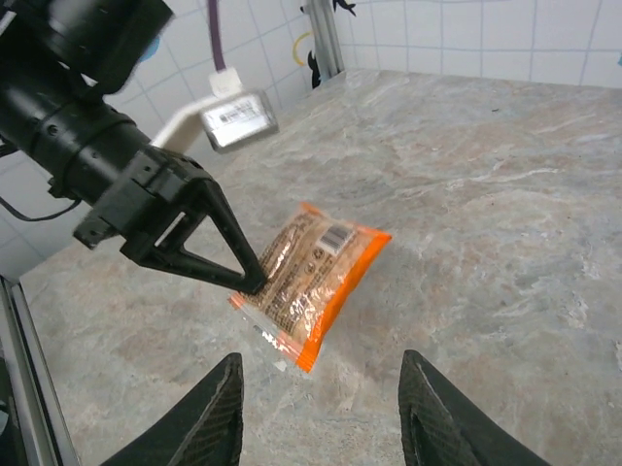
Give me the range from the camera to the spot at (415, 220).
A) 7.8 inches
B) 11.2 inches
C) 15.9 inches
Answer: C
Give me the range from the camera to the orange-edged snack packet at (311, 277).
A) 22.0 inches
B) 14.6 inches
C) 6.4 inches
D) 9.6 inches
Answer: D
Give me the range from the camera to the spot at (252, 330).
A) 24.4 inches
B) 14.0 inches
Answer: B
Give me the range from the camera to the spot at (295, 349).
A) 9.2 inches
B) 2.0 inches
C) 4.2 inches
D) 0.9 inches
Answer: A
Give me the range from the camera to the spot at (298, 166).
A) 4.9 inches
B) 13.2 inches
C) 8.0 inches
D) 21.8 inches
Answer: D
Give me the range from the camera to the spot at (448, 404).
A) 2.6 inches
B) 1.9 inches
Answer: A
How far away does the spot at (38, 173) sit from the point where this was shot?
A) 22.1 inches
B) 12.2 inches
C) 6.7 inches
Answer: A
